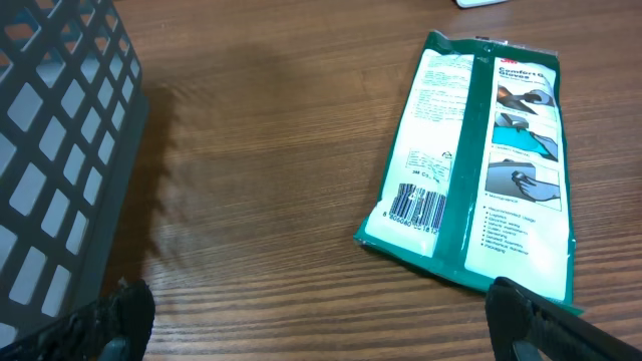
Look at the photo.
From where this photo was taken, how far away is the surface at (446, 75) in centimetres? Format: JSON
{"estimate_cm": 31.8}
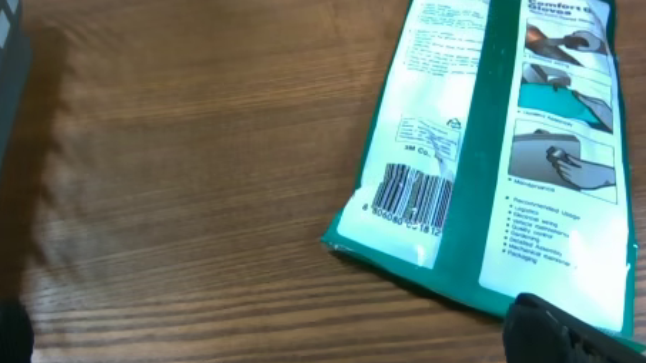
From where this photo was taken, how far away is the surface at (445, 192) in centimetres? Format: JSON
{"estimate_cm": 24.3}
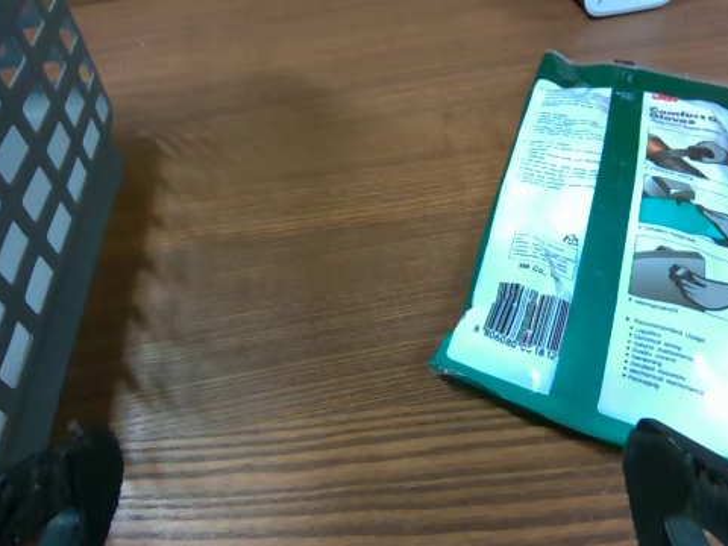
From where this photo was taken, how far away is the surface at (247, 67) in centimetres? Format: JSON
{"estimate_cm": 43.1}
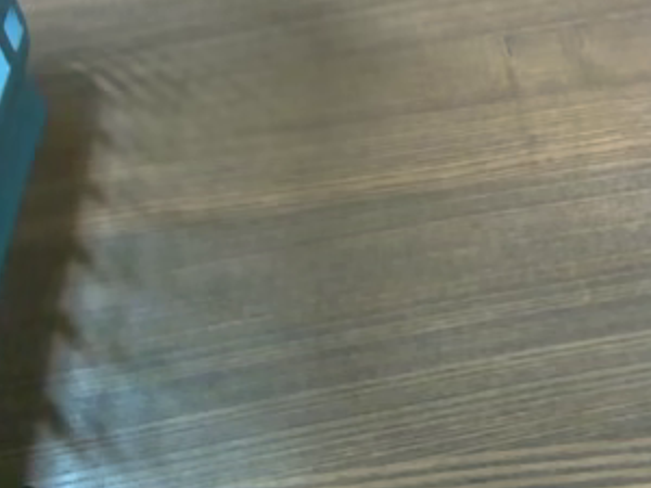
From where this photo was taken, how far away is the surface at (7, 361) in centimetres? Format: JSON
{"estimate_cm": 28.4}
